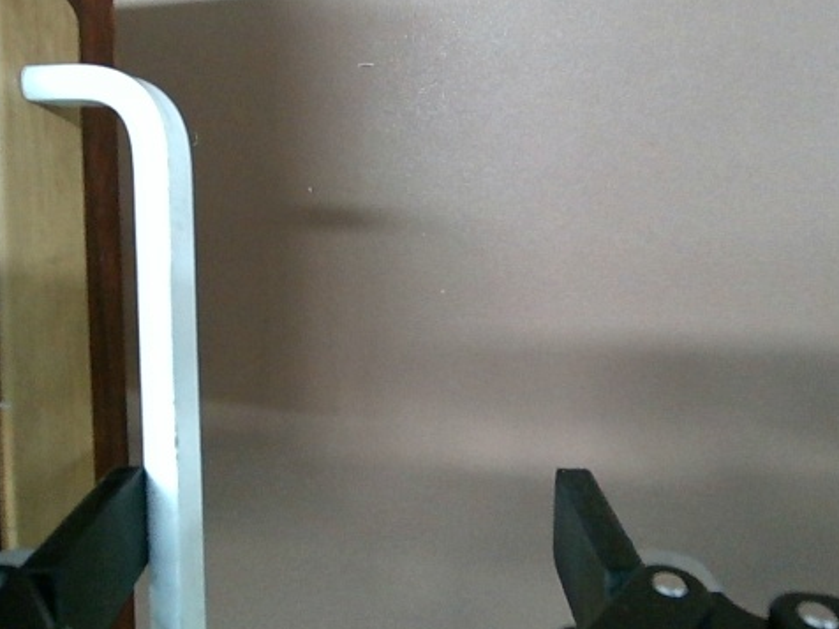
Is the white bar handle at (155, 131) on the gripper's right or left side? Left.
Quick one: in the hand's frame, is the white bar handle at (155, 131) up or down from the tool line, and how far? 83 mm up.
